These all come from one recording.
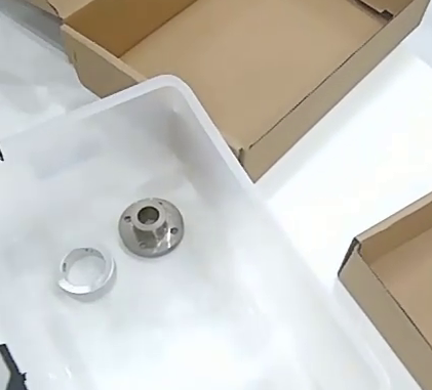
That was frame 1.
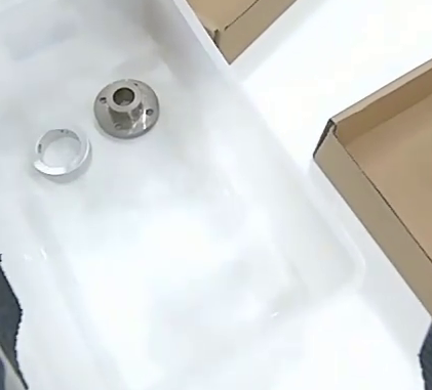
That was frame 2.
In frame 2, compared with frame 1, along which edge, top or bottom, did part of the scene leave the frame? top
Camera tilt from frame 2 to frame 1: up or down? up
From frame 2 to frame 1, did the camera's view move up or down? up
